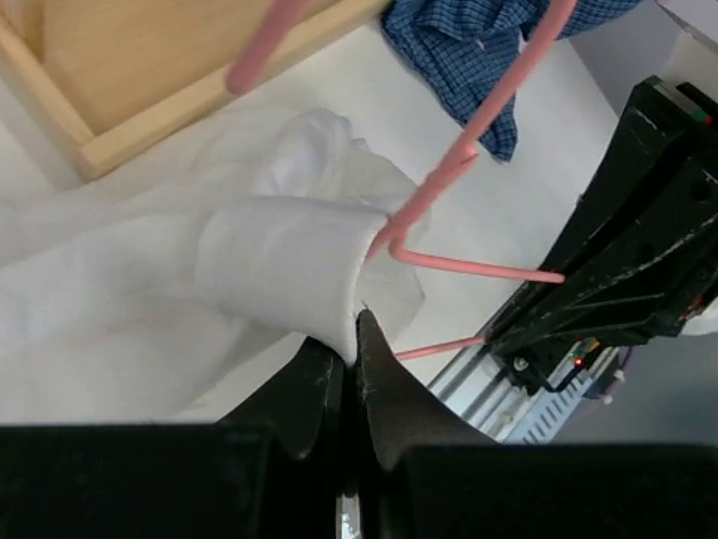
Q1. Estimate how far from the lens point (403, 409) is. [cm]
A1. about 8.6 cm

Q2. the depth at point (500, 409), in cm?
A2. about 56.0 cm

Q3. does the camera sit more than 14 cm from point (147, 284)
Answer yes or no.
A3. yes

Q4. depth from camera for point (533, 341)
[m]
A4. about 0.280 m

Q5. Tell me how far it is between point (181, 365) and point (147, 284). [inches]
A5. about 1.8 in

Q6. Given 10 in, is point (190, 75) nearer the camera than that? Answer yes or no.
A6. no

